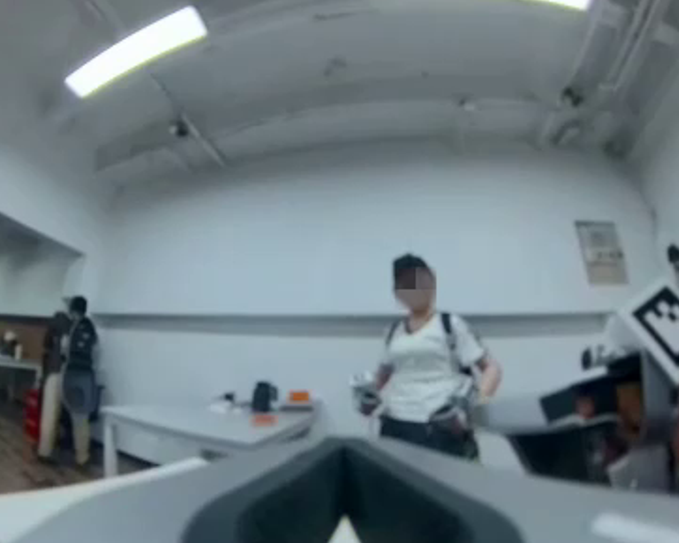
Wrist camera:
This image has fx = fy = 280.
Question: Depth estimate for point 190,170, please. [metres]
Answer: It's 2.934 metres away.

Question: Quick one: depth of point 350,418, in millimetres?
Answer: I'd say 1905 millimetres.

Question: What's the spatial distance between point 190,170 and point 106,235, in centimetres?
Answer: Approximately 139.8 centimetres.

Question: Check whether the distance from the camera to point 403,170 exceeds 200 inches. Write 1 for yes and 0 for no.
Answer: 0

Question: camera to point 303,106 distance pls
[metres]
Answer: About 2.273 metres.

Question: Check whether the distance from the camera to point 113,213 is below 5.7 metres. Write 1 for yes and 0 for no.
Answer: 1

